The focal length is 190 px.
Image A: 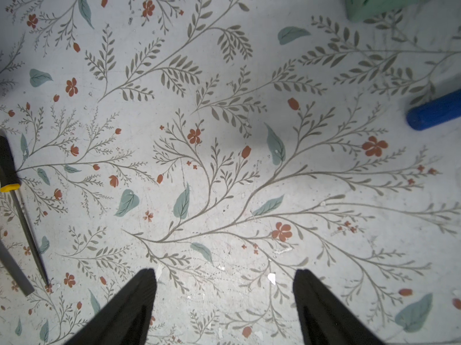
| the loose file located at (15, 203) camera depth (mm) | 225 |
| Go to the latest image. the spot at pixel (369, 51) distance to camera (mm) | 140 |
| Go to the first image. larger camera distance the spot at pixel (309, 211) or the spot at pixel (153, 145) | spot at pixel (153, 145) |
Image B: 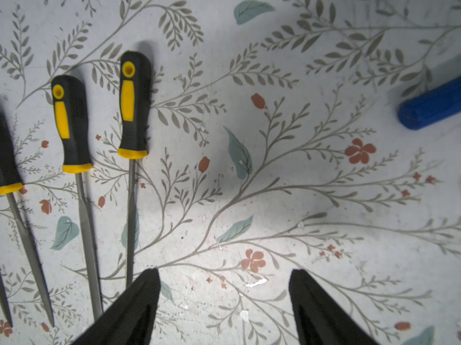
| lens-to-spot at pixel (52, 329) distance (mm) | 172 |
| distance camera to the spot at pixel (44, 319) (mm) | 172 |
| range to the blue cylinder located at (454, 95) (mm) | 93 |
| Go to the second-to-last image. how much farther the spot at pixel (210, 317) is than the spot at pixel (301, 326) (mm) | 98 |
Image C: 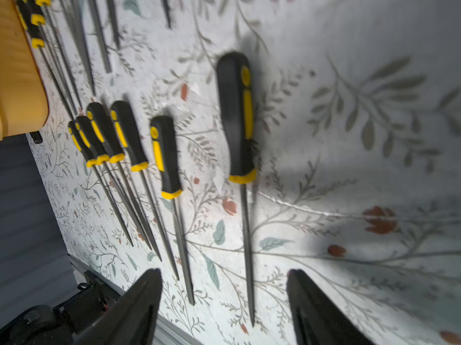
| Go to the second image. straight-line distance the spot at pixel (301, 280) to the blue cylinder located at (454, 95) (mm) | 108 |
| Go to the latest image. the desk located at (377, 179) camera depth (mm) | 82 |
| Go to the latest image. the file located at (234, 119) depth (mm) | 96 |
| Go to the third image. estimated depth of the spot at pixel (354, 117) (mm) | 81 |
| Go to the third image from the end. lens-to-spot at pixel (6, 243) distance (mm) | 243 |
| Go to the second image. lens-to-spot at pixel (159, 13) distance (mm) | 124 |
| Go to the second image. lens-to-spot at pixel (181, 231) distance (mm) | 140 |
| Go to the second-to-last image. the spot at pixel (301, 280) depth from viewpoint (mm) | 86 |
